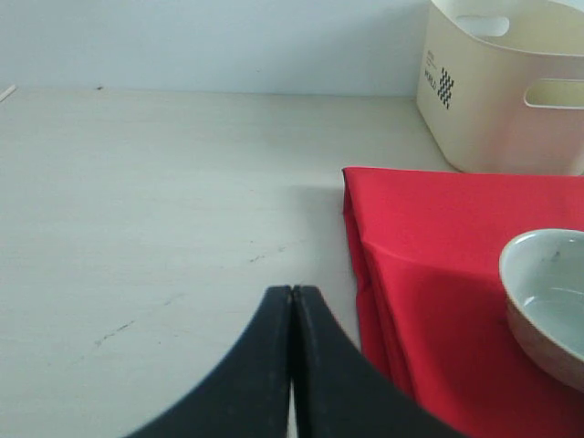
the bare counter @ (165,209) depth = 0.415 m
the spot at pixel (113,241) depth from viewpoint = 0.378 m
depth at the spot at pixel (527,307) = 0.306 m
